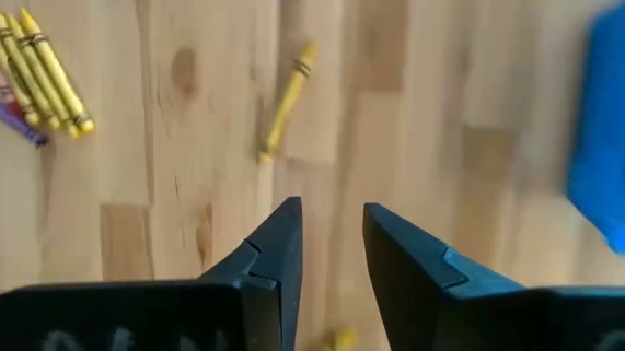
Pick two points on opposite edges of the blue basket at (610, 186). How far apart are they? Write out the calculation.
Actual span: about 13.8 cm
Edges: (609, 11), (609, 243)
Span in the image = 243 - 11 = 232 px
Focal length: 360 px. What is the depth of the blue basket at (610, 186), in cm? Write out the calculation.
Depth = focal length * actual span / span in the image = 360 * 13.8 / 232 = 21.4 cm
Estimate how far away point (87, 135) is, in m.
0.258
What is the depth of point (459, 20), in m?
0.234
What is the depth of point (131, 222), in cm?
26.8
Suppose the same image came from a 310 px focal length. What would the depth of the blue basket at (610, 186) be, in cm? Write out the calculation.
Depth = focal length * actual span / span in the image = 310 * 13.8 / 232 = 18.4 cm
